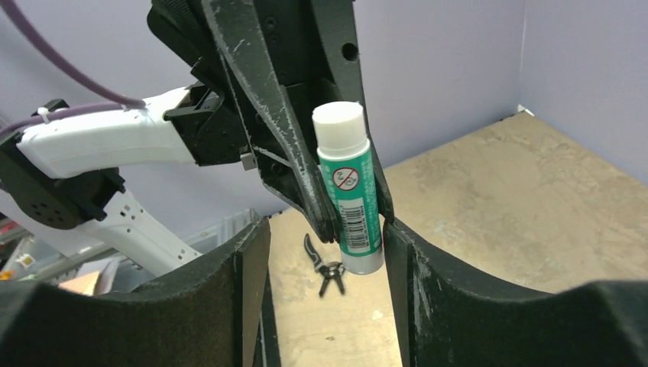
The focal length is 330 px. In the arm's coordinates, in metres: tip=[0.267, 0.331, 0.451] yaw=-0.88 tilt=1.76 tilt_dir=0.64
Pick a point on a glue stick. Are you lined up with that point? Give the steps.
Glue stick: at (338, 116)
Where the gripper would land if lowered straight down: (325, 246)
Gap right in the picture ≈ 0.023 m
Gap up in the picture ≈ -0.001 m
Picture right, in the arm's axes = (cos(yaw), sin(yaw)) = (cos(-0.88), sin(-0.88)) = (0.637, -0.771)
Picture up, in the arm's axes = (-sin(yaw), cos(yaw)) = (0.771, 0.637)
Move = gap right × picture right + gap up × picture up = 0.023 × (0.637, -0.771) + (-0.001) × (0.771, 0.637) = (0.014, -0.018) m
Goal = tip + move = (0.267, 0.331) + (0.014, -0.018) = (0.281, 0.313) m
Distance to move = √(0.014² + (-0.018)²) = 0.023 m
Lined up (within 0.02 m)? 0.023 ≥ 0.02, so no
